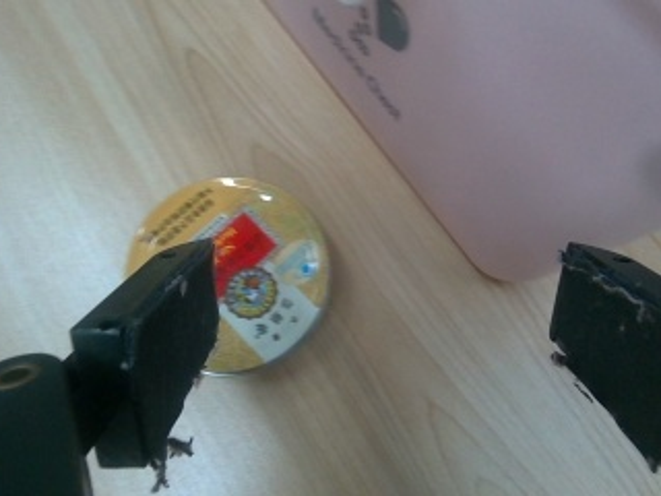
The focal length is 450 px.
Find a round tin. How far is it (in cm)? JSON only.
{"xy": [242, 211], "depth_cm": 16.2}
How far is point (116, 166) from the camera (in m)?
0.188
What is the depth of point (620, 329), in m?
0.077
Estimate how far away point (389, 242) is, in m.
0.187
